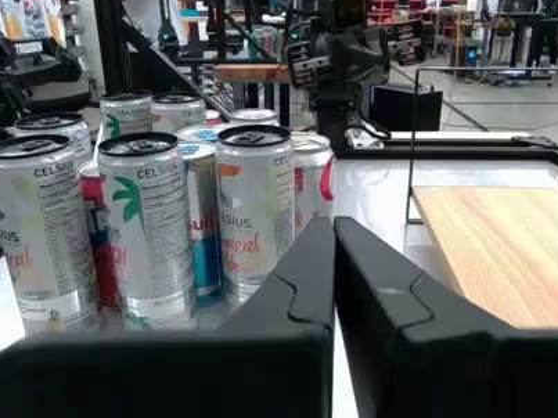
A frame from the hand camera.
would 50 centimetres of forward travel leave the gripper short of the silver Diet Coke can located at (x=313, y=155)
no
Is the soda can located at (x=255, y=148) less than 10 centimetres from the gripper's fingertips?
no
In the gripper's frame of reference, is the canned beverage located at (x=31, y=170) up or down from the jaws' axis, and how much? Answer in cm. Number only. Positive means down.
4.6
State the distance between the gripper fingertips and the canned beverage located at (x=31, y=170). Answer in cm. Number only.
24.9
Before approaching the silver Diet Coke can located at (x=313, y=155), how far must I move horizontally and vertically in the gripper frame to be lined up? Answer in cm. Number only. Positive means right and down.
(1.4, 7.5)
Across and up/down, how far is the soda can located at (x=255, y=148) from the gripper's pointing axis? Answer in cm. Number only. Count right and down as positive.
(-3.2, 4.1)
